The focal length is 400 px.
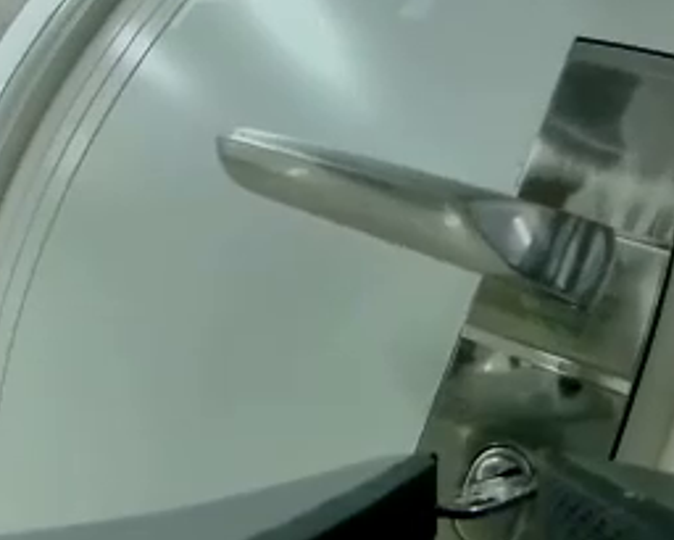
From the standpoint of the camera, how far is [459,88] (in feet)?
0.601

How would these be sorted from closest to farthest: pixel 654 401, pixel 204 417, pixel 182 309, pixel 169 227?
pixel 654 401 < pixel 204 417 < pixel 182 309 < pixel 169 227

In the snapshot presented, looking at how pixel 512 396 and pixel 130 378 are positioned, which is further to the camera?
pixel 130 378

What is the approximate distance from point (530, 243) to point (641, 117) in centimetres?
10.4

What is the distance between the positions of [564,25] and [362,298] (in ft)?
0.569

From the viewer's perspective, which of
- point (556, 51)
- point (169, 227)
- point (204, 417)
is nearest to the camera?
point (556, 51)

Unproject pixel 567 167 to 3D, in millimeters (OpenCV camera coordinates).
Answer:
(88, -42, 136)

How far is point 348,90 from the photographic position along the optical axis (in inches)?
8.76

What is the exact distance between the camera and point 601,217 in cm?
12.2

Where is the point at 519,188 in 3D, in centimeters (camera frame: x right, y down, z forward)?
(7.1, -3.4, 14.6)

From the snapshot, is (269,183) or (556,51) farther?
(556,51)

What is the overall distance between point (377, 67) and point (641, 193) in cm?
16.2

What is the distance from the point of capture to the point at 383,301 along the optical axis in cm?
17.2

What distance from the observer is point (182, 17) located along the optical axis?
392 mm

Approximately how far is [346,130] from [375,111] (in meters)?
0.019

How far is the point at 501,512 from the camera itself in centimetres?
11.3

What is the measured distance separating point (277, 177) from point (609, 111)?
134mm

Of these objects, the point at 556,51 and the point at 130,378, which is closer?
the point at 556,51

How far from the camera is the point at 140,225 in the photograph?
0.295 metres

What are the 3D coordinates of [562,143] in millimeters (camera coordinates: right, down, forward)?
(89, -54, 140)

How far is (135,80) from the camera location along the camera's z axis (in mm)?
393

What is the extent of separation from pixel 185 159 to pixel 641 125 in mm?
281

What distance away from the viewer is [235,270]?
0.227 m
